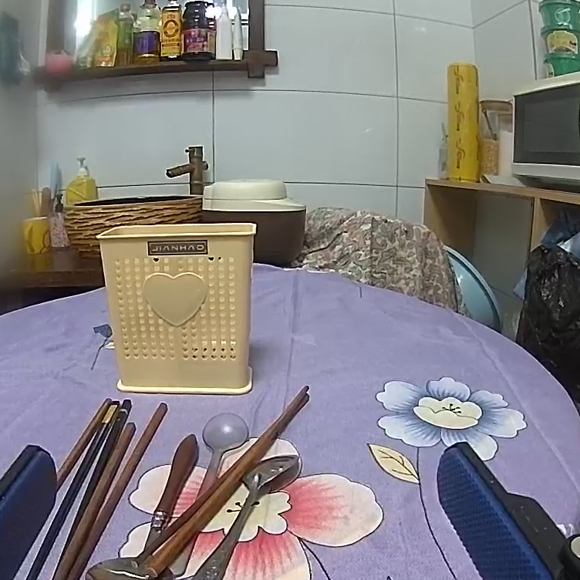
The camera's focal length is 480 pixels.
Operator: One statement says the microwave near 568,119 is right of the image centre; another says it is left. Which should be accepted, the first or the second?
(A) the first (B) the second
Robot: (A)
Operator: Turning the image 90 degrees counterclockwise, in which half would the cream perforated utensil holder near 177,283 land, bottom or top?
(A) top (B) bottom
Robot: (B)
